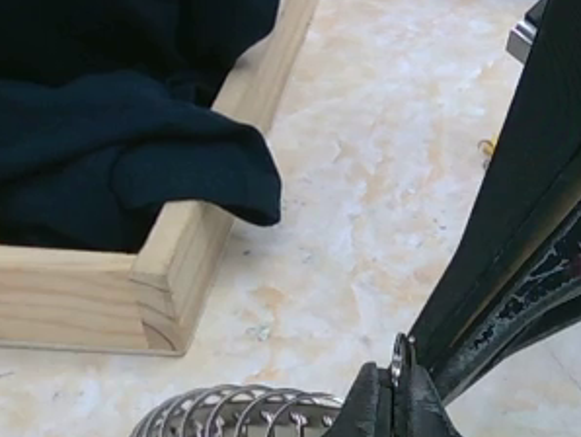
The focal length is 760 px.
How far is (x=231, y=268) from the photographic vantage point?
0.41 m

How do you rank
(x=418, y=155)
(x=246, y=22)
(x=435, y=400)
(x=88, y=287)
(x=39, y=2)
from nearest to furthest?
1. (x=435, y=400)
2. (x=88, y=287)
3. (x=39, y=2)
4. (x=246, y=22)
5. (x=418, y=155)

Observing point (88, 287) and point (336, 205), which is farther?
point (336, 205)

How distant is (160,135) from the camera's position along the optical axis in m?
0.39

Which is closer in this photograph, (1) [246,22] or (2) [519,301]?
(2) [519,301]

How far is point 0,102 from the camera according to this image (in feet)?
1.33

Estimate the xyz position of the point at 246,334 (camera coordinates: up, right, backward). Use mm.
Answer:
(-56, -21, -370)

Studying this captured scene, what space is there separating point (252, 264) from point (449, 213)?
11.6cm

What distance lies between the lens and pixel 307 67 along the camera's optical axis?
1.932 ft

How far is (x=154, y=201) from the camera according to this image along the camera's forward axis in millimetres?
375

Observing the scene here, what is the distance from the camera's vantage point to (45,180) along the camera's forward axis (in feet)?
1.28

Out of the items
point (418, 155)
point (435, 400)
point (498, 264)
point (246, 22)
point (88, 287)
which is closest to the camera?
point (435, 400)

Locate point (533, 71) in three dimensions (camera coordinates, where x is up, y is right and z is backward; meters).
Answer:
(0.026, 0.042, -0.130)

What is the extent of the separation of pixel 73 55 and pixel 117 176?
0.10 meters

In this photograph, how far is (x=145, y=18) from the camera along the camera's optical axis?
17.10 inches

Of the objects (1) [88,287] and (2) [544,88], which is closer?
(2) [544,88]

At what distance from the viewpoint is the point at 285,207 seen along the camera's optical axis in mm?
449

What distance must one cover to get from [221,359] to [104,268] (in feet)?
0.22

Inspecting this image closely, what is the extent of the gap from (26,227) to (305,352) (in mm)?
154

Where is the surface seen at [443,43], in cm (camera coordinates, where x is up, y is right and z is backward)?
(13.7, 12.1, -60.4)

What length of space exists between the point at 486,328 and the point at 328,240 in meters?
0.28

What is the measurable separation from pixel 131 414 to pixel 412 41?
391 millimetres

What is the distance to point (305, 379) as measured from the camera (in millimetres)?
344
